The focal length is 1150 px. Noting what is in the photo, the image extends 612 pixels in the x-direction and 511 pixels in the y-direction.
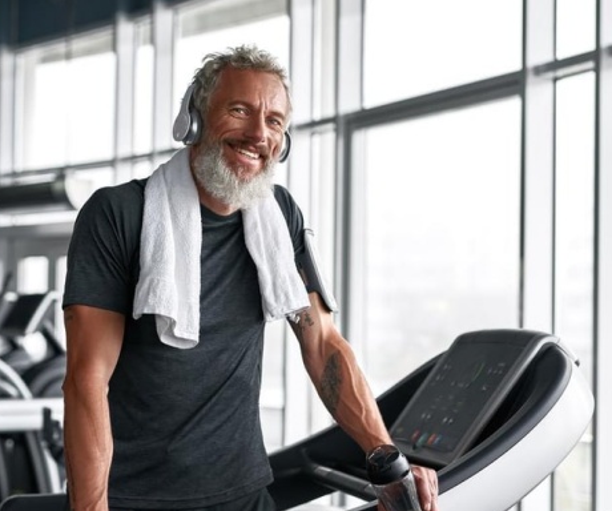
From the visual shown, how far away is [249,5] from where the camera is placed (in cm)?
710

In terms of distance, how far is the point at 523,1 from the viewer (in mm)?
4842

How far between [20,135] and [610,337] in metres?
5.75

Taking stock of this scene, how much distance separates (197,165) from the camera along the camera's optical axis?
1984 millimetres

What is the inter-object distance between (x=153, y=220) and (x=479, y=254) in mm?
3733

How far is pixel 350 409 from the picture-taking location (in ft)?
6.77

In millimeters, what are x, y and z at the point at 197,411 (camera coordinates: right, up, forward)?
(-183, -264, 1929)

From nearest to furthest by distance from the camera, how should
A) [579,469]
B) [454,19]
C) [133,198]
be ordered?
[133,198] → [579,469] → [454,19]

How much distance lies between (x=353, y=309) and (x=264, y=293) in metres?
4.19

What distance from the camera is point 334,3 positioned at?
6.39 m

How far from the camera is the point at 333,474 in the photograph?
7.84 ft

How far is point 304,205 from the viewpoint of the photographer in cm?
648

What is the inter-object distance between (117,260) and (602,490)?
3028 millimetres

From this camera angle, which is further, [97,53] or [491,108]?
[97,53]

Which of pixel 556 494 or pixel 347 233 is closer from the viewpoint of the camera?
pixel 556 494

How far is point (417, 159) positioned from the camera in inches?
232

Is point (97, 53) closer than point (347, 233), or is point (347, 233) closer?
point (347, 233)

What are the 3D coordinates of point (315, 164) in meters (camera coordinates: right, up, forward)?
(0.06, 0.52, 6.51)

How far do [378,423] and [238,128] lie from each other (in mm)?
583

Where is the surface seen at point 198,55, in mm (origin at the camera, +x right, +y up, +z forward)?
(-710, 1326, 7586)

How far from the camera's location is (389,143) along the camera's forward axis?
606 centimetres

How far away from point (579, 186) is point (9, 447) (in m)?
3.38

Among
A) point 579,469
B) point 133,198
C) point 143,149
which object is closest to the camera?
point 133,198
